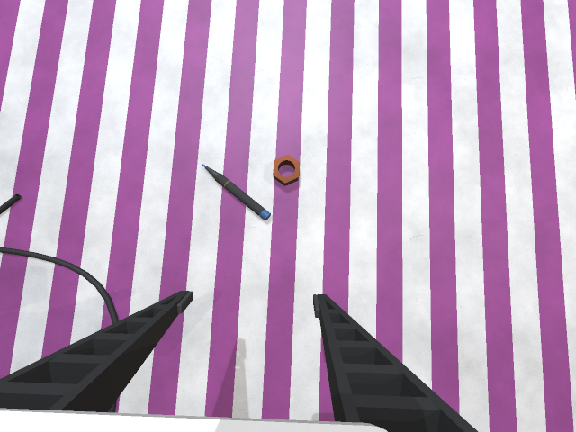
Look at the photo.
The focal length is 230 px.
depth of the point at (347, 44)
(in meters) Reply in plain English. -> About 0.257 metres.
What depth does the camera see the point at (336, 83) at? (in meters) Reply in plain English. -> Close to 0.252 metres.
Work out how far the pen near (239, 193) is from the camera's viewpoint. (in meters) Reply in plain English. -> Close to 0.230 metres.
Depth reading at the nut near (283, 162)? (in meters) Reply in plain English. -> Roughly 0.234 metres.
